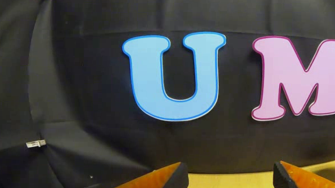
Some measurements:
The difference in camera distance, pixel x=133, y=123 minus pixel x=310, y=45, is 0.199 meters.
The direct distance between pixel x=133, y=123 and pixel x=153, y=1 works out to 0.434 meters.
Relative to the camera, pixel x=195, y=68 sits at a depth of 0.503 meters.
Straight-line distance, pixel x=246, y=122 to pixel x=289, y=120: 0.158 meters.
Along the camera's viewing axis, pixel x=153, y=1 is 0.483 meters out.
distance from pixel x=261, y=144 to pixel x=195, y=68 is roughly 0.381 meters
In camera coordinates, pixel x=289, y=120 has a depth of 0.504 meters.
